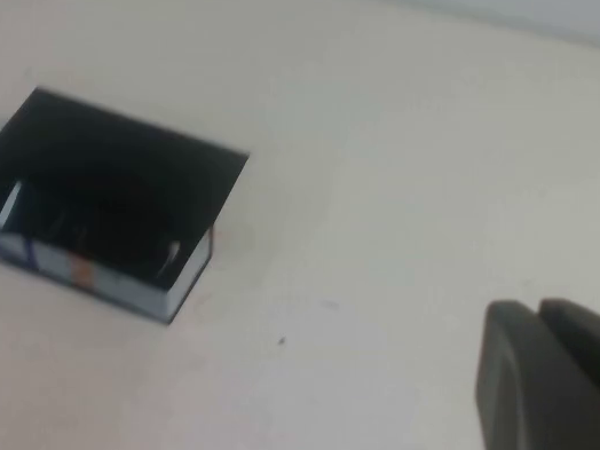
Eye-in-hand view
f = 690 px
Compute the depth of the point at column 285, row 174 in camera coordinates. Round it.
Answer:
~0.57 metres.
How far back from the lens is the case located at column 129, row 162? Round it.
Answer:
~0.49 metres.
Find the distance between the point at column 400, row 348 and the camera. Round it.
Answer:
~0.46 metres.
